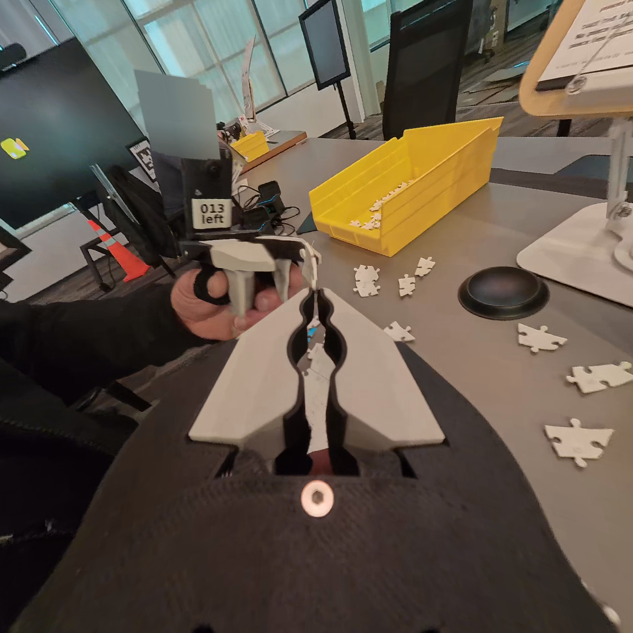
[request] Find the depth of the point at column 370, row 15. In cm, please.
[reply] roughly 405.8 cm
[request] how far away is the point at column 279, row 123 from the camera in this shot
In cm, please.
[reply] roughly 434.8 cm
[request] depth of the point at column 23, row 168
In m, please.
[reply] roughly 2.567 m
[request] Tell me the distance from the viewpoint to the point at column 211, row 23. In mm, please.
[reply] roughly 3596 mm
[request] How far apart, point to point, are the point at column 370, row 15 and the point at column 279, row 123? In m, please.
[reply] roughly 2.041 m
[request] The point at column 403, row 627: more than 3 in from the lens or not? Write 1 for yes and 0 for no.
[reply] 0
